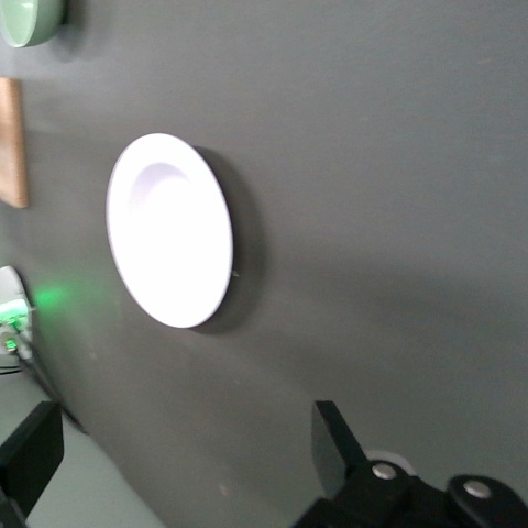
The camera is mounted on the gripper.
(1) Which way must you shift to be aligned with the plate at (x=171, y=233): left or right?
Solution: Looks like left.
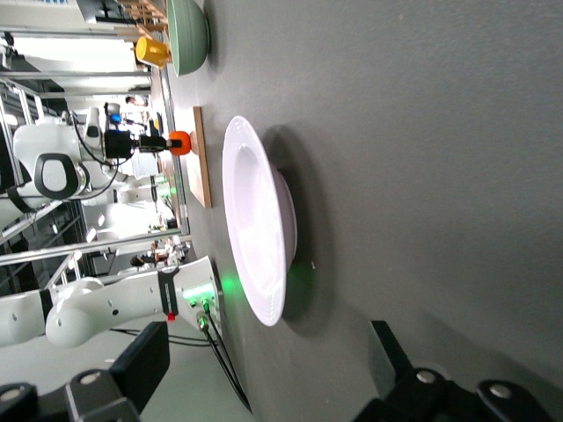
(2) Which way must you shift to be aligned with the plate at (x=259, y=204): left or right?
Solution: Looks like left.
